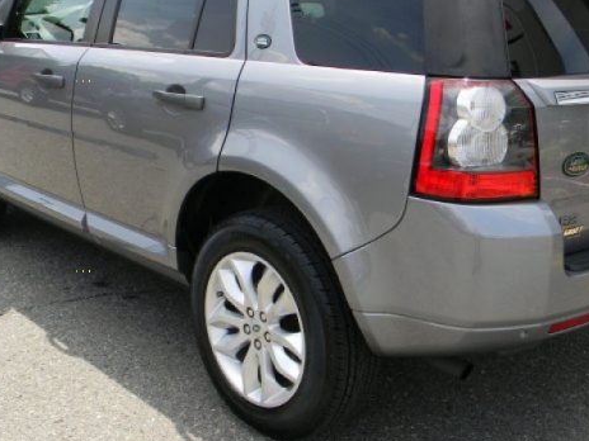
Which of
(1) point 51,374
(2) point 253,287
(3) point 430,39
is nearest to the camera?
(3) point 430,39

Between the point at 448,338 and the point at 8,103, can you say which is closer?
the point at 448,338

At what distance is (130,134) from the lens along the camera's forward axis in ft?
10.6

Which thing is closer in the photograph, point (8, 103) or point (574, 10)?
point (574, 10)

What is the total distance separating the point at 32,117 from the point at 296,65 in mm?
1754

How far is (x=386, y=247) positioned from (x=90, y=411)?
1.44 meters

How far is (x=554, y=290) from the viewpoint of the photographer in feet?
7.48

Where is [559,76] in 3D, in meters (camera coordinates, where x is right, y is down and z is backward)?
(0.76, -0.41, -2.32)

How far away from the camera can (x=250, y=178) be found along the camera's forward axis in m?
2.84

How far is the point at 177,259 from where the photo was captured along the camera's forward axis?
3182 millimetres

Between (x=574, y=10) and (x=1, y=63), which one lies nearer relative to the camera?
(x=574, y=10)

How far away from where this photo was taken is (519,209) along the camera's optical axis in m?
2.23

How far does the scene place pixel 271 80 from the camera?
2664 mm

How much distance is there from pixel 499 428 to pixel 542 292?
919 millimetres

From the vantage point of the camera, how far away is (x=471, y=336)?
2.31 metres

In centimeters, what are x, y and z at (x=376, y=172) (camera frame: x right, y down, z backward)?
(23, -14, -233)

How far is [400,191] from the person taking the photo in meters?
2.29

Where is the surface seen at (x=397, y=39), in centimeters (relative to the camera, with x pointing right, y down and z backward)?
(30, -52, -236)

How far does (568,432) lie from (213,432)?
1284 millimetres

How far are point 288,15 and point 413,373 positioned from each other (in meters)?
1.57

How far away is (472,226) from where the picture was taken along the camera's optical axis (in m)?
2.20

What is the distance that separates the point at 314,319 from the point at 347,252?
27 centimetres

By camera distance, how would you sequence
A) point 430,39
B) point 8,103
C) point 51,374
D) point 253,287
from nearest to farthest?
point 430,39 < point 253,287 < point 51,374 < point 8,103
